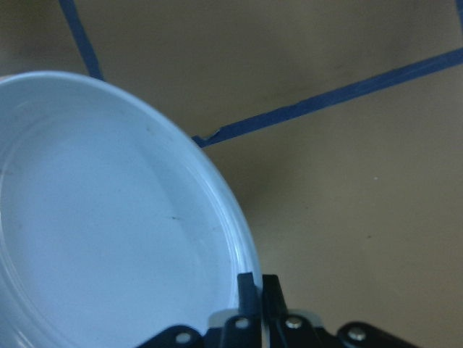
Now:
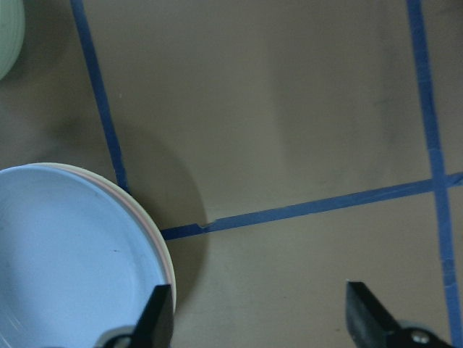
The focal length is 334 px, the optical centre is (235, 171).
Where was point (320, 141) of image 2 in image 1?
[333, 16]
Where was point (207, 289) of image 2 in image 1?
hidden
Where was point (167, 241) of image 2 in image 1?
hidden
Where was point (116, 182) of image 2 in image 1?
hidden
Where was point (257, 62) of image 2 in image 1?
out of view
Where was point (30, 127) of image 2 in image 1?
out of view
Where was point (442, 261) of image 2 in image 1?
out of view
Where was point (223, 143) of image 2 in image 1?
[218, 33]
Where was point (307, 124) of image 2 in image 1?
out of view
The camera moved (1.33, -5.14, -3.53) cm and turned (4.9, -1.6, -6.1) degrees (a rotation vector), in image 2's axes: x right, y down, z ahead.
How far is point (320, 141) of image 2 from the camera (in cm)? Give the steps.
Same point in image 1: (333, 16)
Lens distortion: small
Corrected for the turn = (333, 16) rotated by (-4.9, 1.6, 6.1) degrees = (354, 60)
Parallax in y = 60 − 141 = -81 px
Pixels from centre = 60 − 171 = -111 px
Depth = (focal length × move down − pixels from centre × move ahead) ÷ parallax = (334 × (-5.14) − (-111) × (-3.53)) ÷ (-81) = (-1716.76 − 391.83) ÷ (-81) = -2108.59 ÷ (-81) = 26.0 cm
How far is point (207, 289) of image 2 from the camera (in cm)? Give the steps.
Same point in image 1: hidden, so can't triangulate
Estimated depth ≈ 28.9 cm
